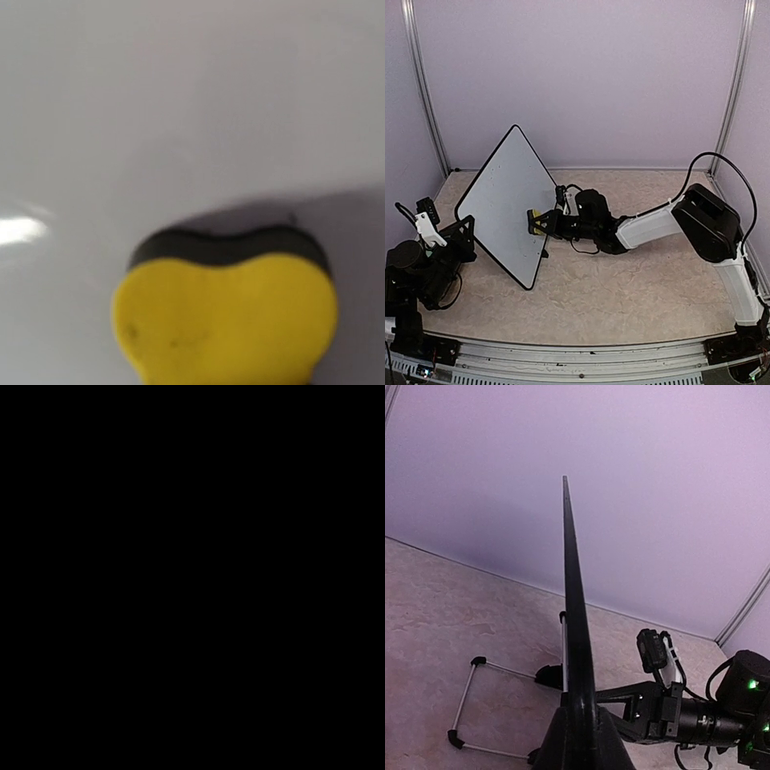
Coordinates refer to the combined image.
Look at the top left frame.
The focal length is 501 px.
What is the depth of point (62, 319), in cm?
10.3
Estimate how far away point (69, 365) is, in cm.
10.5
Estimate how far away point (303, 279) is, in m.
0.075
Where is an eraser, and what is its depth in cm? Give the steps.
Pixel: (227, 316)
Opposite edges: (113, 304), (337, 304)
Span in pixels = 337 - 113 = 224 px
Real span ≈ 3.5 cm
Depth = focal length * real span / span in pixels = 501 * 3.5 / 224 = 7.8 cm
